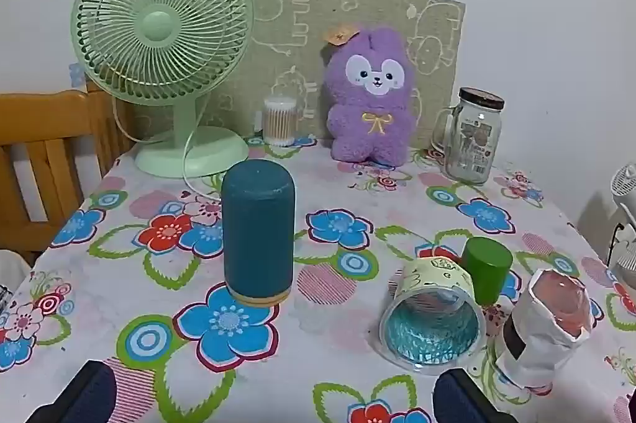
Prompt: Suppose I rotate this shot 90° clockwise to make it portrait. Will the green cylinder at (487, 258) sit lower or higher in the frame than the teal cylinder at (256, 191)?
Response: lower

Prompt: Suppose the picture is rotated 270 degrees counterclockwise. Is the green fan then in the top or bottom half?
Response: top

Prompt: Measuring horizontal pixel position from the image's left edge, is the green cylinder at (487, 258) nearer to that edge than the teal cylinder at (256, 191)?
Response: no

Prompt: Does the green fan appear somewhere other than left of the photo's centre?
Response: no

